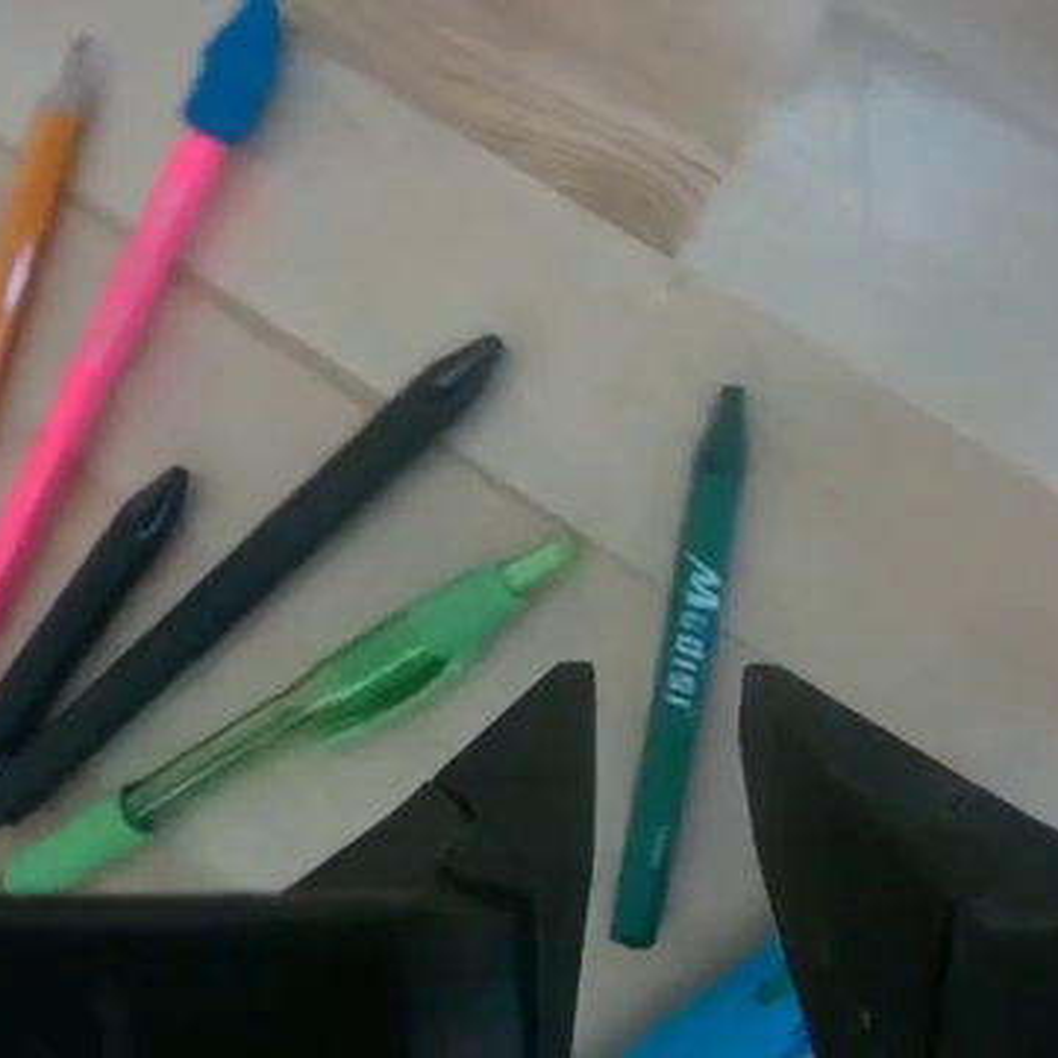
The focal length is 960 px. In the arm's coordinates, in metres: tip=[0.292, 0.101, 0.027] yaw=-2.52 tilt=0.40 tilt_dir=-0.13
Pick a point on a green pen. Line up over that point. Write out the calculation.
Green pen: at (703, 562)
Spot straight below the gripper: (725, 635)
Offset right in the image ~ -0.003 m
Offset up in the image ~ 0.011 m
Image right, in the arm's axes = (cos(yaw), sin(yaw)) = (cos(-2.52), sin(-2.52)) = (-0.813, -0.582)
Image up, in the arm's axes = (-sin(yaw), cos(yaw)) = (0.582, -0.813)
Move = offset right * image right + offset up * image up = -0.003 * (-0.813, -0.582) + 0.011 * (0.582, -0.813) = (0.009, -0.007) m
New position = tip + move = (0.292, 0.101) + (0.009, -0.007) = (0.301, 0.094) m
Length of the move = sqrt(0.009**2 + (-0.007)**2) = 0.011 m
Lined up before moving (within 0.02 m)? 0.011 < 0.02, so yes
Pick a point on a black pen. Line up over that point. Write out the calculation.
Black pen: at (421, 412)
Spot straight below the gripper: (725, 635)
Offset right in the image ~ -0.049 m
Offset up in the image ~ 0.034 m
Image right, in the arm's axes = (cos(yaw), sin(yaw)) = (cos(-2.52), sin(-2.52)) = (-0.813, -0.582)
Image up, in the arm's axes = (-sin(yaw), cos(yaw)) = (0.582, -0.813)
Move = offset right * image right + offset up * image up = -0.049 * (-0.813, -0.582) + 0.034 * (0.582, -0.813) = (0.060, 0.001) m
New position = tip + move = (0.292, 0.101) + (0.060, 0.001) = (0.352, 0.102) m
Length of the move = sqrt(0.060**2 + 0.001**2) = 0.060 m
Lined up before moving (within 0.02 m)? 0.060 >= 0.02, so no
